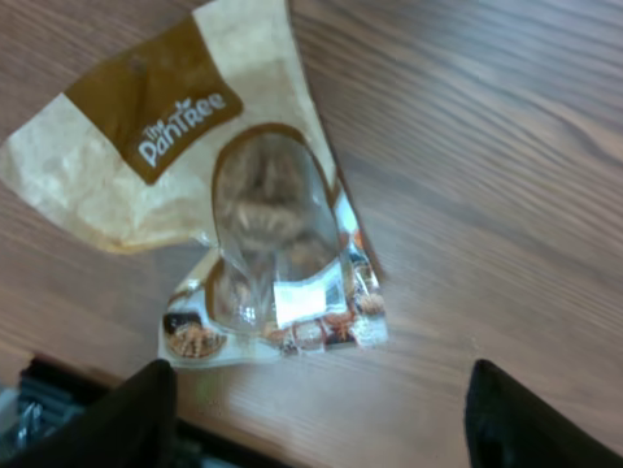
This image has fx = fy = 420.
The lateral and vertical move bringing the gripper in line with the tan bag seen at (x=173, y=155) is 3 inches left and 1 inch up.
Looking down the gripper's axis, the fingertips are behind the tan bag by 6 inches.
